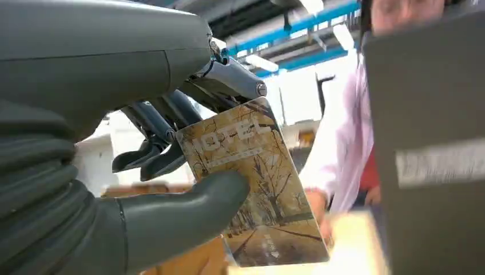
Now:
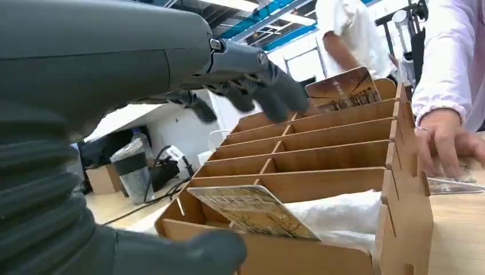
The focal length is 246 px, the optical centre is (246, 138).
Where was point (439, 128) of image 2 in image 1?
hidden
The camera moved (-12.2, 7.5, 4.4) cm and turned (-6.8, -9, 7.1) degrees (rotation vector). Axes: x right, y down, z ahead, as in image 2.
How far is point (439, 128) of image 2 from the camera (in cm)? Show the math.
Same point in image 1: hidden, so can't triangulate
Estimated depth ≈ 35.8 cm
